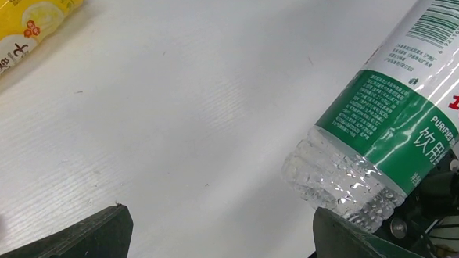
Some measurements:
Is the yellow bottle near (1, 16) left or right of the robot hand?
Left.
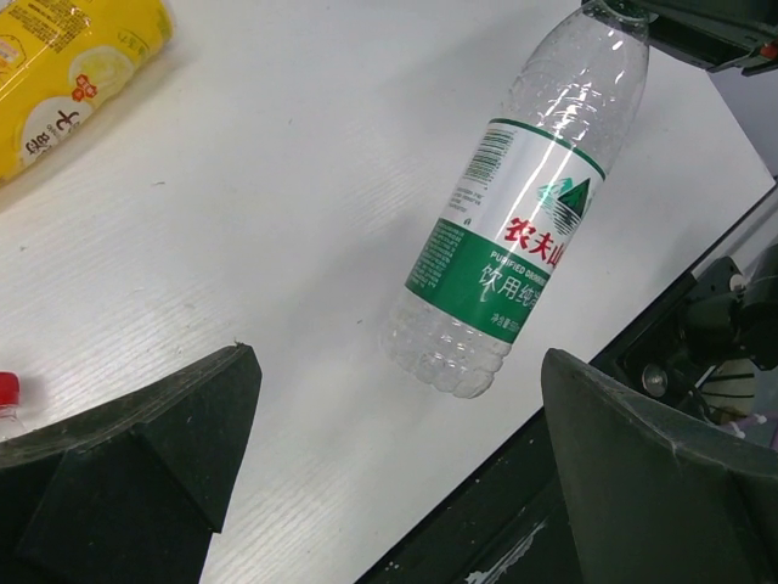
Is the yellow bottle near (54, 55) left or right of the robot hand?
Left.
